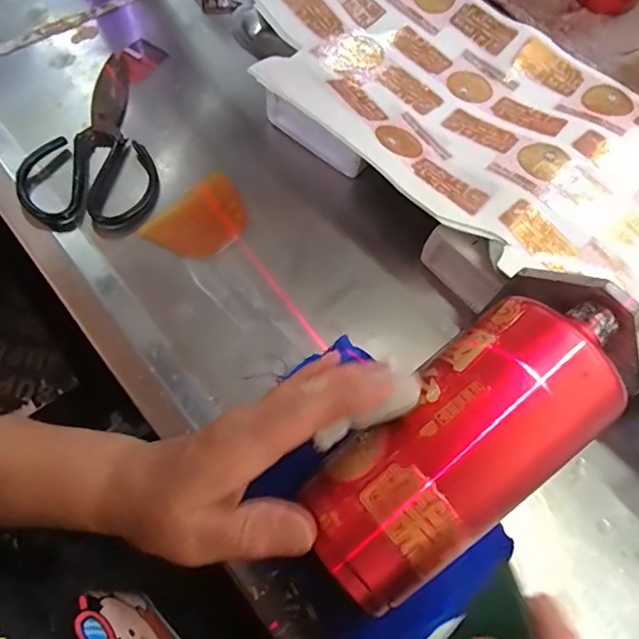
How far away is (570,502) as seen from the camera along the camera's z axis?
0.35m

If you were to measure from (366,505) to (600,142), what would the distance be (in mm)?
342

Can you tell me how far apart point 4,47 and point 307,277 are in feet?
1.16

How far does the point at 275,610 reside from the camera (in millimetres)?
297

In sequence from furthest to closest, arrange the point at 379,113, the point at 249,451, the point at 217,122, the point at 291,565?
the point at 217,122, the point at 379,113, the point at 291,565, the point at 249,451

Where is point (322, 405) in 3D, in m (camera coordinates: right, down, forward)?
(0.001, 0.040, 0.235)

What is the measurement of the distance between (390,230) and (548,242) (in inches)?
5.06

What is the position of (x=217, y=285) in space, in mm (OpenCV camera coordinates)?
(-80, -27, 398)

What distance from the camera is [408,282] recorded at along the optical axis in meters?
0.41

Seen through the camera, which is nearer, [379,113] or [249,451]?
[249,451]

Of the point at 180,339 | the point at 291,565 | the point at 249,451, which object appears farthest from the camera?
the point at 180,339

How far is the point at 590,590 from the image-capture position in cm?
33.1

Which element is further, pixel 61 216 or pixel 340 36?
pixel 340 36

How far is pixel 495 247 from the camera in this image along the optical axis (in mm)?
359

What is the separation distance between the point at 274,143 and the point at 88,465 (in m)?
0.32

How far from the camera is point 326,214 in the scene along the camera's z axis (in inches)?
17.38

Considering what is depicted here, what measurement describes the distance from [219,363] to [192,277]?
0.07 m

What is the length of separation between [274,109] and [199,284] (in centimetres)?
17.7

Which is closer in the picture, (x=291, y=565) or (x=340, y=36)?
(x=291, y=565)

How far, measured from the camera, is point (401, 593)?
0.809 feet

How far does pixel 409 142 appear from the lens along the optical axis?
395mm

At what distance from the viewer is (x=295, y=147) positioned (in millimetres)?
459

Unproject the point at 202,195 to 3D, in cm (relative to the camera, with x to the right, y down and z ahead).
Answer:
(-9.6, -10.2, 41.9)
